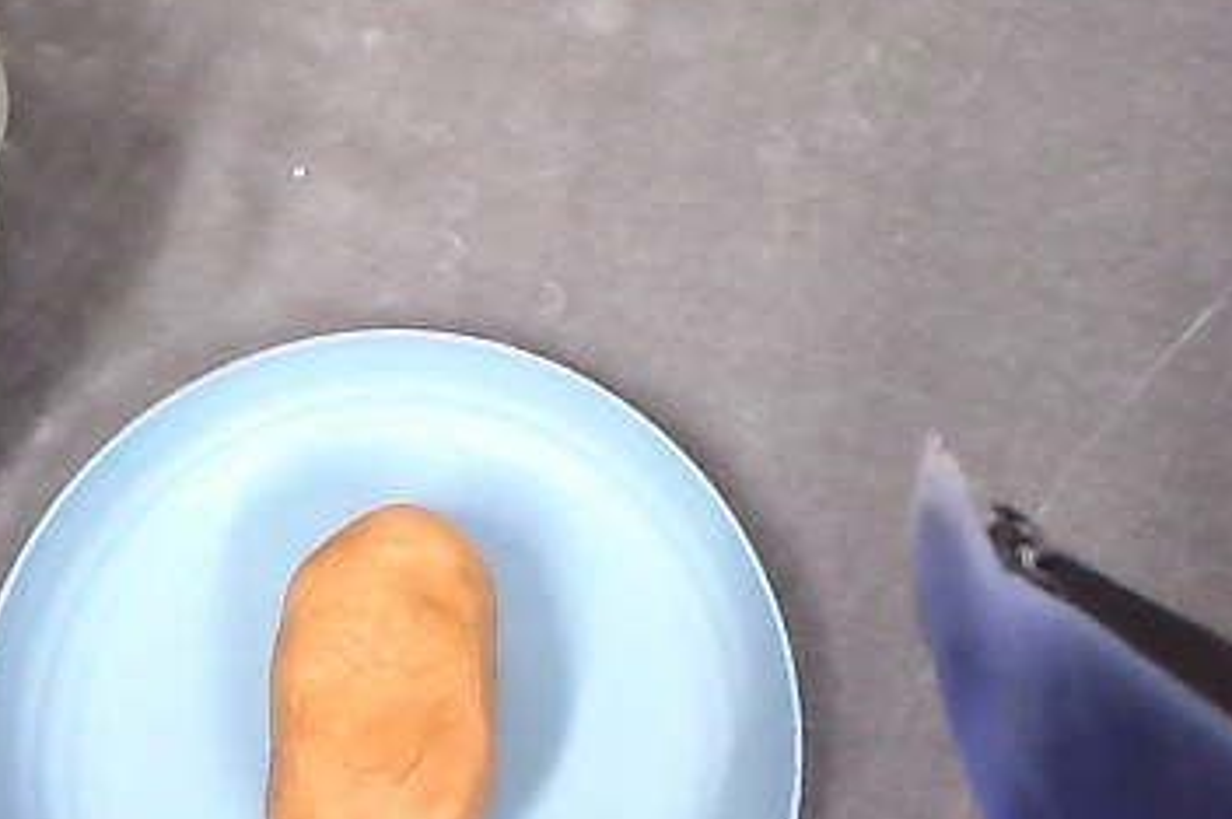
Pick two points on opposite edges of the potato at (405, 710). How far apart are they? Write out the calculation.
True span ≈ 5.0 cm
Opposite edges: (270, 707), (494, 713)
Apparent span = √((494 - 270)² + (713 - 707)²) = 224 px
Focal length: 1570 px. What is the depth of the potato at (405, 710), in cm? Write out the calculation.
Depth = focal length × true span / apparent span = 1570 × 5.0 / 224 = 35.0 cm
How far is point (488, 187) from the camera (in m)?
0.476
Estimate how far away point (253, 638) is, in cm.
40.8
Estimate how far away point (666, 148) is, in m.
0.476
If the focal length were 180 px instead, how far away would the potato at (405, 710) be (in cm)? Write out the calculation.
Depth = focal length × true span / apparent span = 180 × 5.0 / 224 = 4.0 cm
